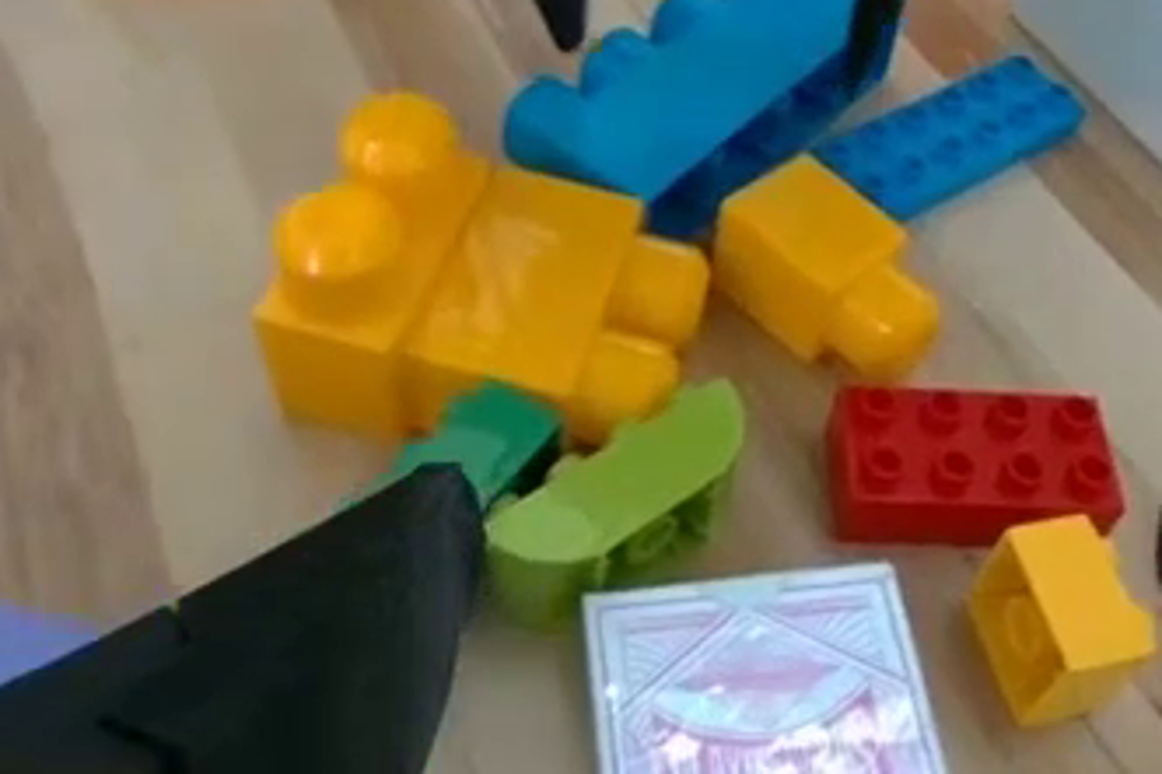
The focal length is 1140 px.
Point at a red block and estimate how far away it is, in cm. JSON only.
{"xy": [960, 464], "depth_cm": 26.0}
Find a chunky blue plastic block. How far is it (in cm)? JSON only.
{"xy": [918, 155], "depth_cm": 33.4}
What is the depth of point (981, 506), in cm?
25.5
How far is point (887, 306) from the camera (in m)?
0.278
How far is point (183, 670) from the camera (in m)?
0.066
